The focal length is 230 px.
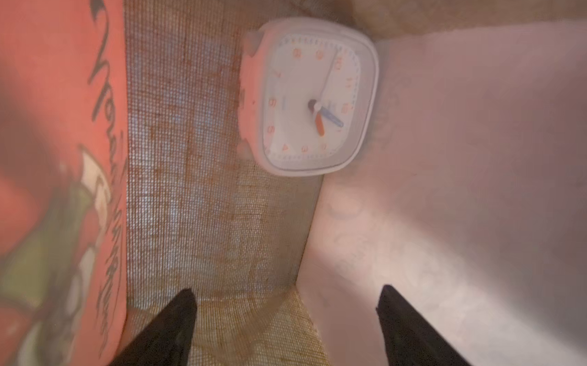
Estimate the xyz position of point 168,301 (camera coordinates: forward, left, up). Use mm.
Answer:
(218, 122, -107)

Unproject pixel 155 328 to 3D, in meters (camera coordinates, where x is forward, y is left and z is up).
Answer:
(0.071, 0.044, -0.043)

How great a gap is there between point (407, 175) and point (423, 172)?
0.010m

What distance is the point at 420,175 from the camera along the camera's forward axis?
15.6 cm

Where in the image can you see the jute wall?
(181, 156)

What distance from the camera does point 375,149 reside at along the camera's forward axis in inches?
7.03

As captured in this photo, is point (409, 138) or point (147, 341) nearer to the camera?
point (147, 341)

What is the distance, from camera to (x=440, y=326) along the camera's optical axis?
14.7 cm

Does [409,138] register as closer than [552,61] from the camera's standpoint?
No

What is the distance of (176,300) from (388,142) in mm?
157

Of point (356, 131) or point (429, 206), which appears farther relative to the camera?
point (356, 131)

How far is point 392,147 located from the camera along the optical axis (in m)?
0.169

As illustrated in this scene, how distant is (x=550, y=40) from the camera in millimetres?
112

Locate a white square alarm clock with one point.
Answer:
(310, 99)

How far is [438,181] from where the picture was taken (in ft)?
0.484

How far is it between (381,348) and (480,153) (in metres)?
0.142

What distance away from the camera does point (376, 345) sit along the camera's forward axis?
0.595ft

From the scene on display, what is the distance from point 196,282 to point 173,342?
16.1cm

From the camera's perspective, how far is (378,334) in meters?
0.180
